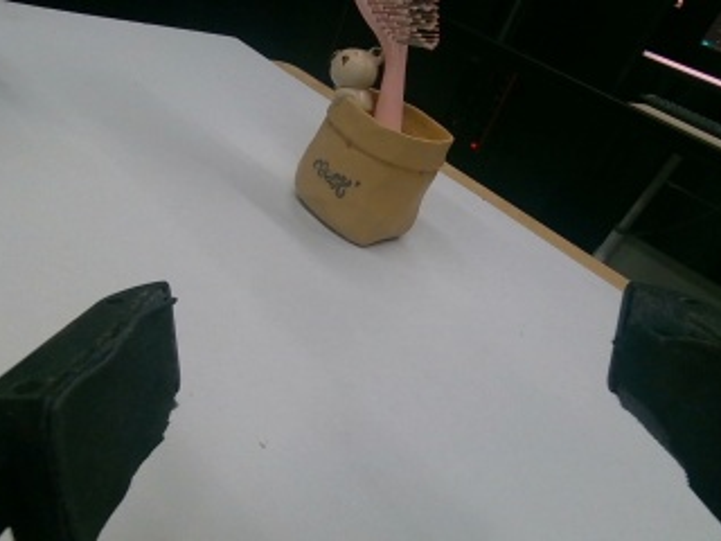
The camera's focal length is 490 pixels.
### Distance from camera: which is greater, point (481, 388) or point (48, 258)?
point (481, 388)

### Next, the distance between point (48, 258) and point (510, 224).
approx. 36.0 cm

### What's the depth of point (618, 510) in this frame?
approx. 20.8 cm

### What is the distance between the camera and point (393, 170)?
approx. 28.3 cm

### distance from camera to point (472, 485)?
approx. 19.1 cm

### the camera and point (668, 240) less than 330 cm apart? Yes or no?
yes

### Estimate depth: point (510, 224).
approx. 44.3 cm

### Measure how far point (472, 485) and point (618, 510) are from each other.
approx. 7.1 cm

